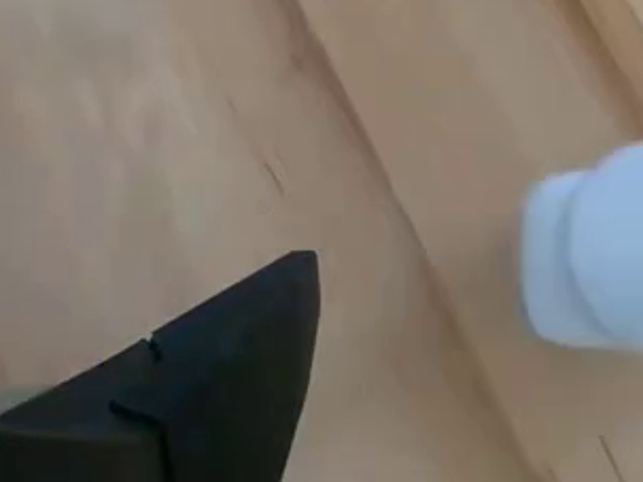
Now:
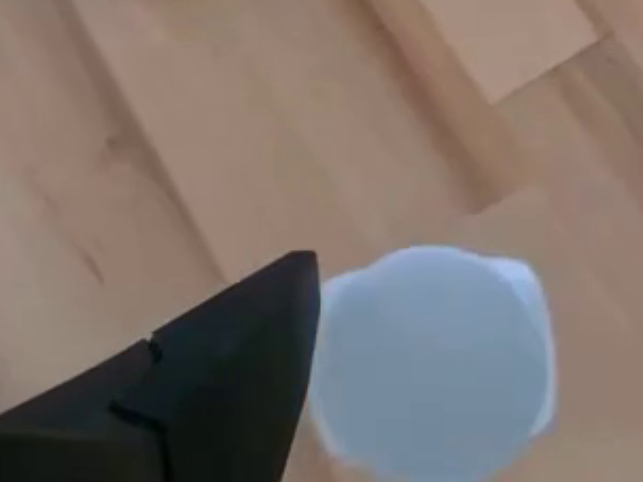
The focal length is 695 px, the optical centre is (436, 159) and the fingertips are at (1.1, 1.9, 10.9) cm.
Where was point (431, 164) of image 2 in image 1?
[597, 98]
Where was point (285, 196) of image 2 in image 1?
[454, 120]
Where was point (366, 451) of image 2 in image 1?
[626, 323]
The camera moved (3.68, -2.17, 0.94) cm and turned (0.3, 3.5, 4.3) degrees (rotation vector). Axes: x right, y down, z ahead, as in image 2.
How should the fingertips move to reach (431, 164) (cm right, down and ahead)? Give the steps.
Same point in image 1: (597, 98)
Lens distortion: small
Corrected for the turn = (597, 98) rotated by (-0.3, -3.5, -4.3) degrees = (548, 92)
Shift in x = 548 − 431 = 117 px
Pixels from centre = 548 − 436 = 112 px
Depth = (focal length × move right − pixels from centre × move ahead) / shift = (695 × 3.68 − 112 × 0.94) / 117 = (2557.6 − 105.28) / 117 = 2452.32 / 117 = 21.0 cm
Right of the camera = (x − centre x) × depth / focal length = (431 − 436) × 21.0 / 695 = -0.2 cm
Down from the camera = (y − centre y) × depth / focal length = (164 − 159) × 21.0 / 695 = 0.2 cm
From the fingertips = (right, down, depth) − fingertips = (-0.2, 0.2, 21.0) − (1.1, 1.9, 10.9) = (-1.3, -1.7, 10.1) cm
Would closing now pinch that exact spot? no
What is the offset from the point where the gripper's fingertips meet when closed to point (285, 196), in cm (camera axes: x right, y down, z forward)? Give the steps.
Same point in image 1: (454, 120)
Lens distortion: small
Corrected for the turn = (454, 120) rotated by (-0.3, -3.5, -4.3) degrees = (409, 124)
Shift in x = 409 − 285 = 124 px
Pixels from centre = 409 − 436 = -27 px
Depth = (focal length × move right − pixels from centre × move ahead) / shift = (695 × 3.68 − (-27) × 0.94) / 124 = (2557.6 − (-25.38)) / 124 = 2582.98 / 124 = 20.8 cm
Right of the camera = (x − centre x) × depth / focal length = (285 − 436) × 20.8 / 695 = -4.5 cm
Down from the camera = (y − centre y) × depth / focal length = (196 − 159) × 20.8 / 695 = 1.1 cm
From the fingertips = (right, down, depth) − fingertips = (-4.5, 1.1, 20.8) − (1.1, 1.9, 10.9) = (-5.6, -0.8, 9.9) cm
Would closing now pinch that exact spot? no
